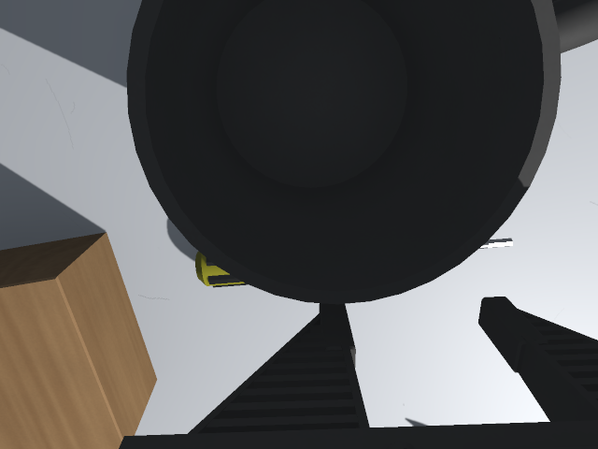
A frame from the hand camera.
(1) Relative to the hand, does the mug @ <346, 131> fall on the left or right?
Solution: Left.
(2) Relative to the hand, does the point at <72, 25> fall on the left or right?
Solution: Left.
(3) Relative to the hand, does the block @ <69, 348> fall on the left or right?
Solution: Left.
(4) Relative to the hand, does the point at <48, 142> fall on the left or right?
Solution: Left.
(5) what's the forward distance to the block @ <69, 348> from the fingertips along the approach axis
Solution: ~2.0 cm.
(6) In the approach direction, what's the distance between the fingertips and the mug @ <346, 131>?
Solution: ~6.0 cm.
